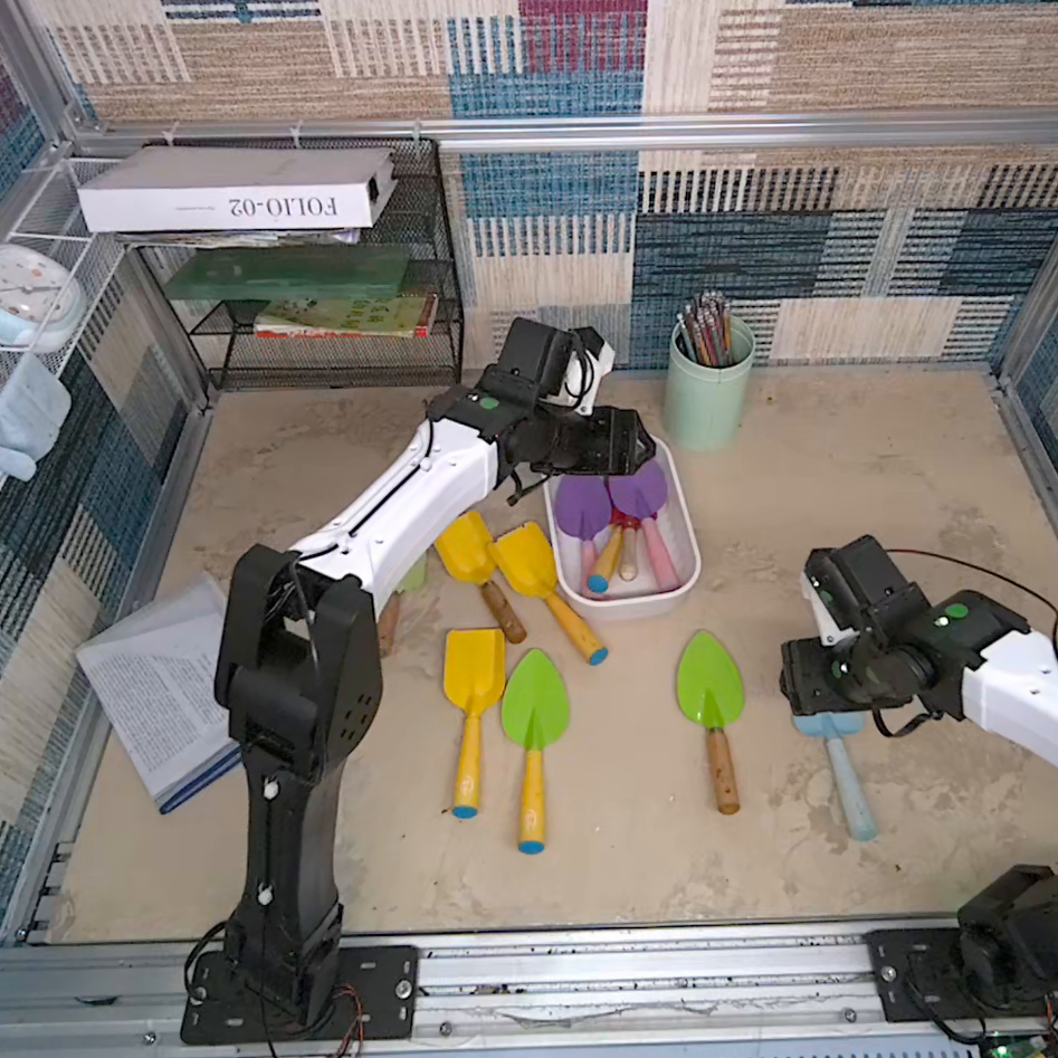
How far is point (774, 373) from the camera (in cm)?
125.4
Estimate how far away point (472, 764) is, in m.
0.86
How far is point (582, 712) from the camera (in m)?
0.92
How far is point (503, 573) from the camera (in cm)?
101.1
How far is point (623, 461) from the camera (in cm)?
82.0
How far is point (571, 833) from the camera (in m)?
0.84
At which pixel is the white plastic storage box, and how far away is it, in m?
(685, 554), 1.005 m
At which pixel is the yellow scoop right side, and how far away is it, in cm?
(599, 582), 95.7 cm
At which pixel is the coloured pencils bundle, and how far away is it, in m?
(705, 322), 1.047 m
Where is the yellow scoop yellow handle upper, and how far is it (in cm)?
(526, 560), 102.8 cm
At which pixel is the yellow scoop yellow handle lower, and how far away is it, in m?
(474, 663), 0.934 m
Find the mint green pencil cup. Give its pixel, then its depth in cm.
(704, 400), 108.0 cm
